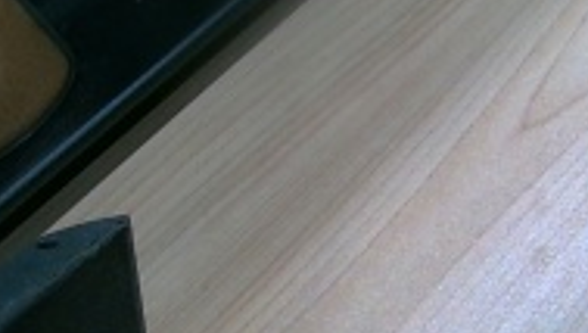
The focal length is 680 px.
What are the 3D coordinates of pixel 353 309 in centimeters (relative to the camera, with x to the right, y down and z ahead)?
(1.5, 3.6, 16.9)

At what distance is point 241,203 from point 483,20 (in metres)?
0.102

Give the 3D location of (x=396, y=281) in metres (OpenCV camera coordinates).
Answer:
(0.026, 0.029, 0.170)

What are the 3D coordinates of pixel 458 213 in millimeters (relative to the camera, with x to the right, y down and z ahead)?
(44, 12, 176)

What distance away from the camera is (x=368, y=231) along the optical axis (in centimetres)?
18.4

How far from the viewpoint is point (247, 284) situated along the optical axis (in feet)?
0.623

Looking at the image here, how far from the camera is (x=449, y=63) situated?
0.713 feet

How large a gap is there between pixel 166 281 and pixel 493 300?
0.097 m

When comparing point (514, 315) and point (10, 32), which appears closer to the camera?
point (514, 315)

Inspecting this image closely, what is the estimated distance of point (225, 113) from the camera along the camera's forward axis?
248mm

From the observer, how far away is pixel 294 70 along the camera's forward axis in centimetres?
24.9

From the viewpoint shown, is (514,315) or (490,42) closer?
(514,315)

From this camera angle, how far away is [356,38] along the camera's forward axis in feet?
0.809

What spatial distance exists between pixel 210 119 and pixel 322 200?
0.219 ft

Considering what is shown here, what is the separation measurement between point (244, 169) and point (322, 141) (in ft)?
0.089

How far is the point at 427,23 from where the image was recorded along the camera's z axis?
0.236m

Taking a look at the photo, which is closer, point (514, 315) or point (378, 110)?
point (514, 315)

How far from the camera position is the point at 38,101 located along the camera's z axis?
252 millimetres

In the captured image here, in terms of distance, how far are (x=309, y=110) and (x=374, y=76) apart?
25 mm

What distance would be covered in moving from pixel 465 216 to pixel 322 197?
0.149 feet

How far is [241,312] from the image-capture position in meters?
0.184
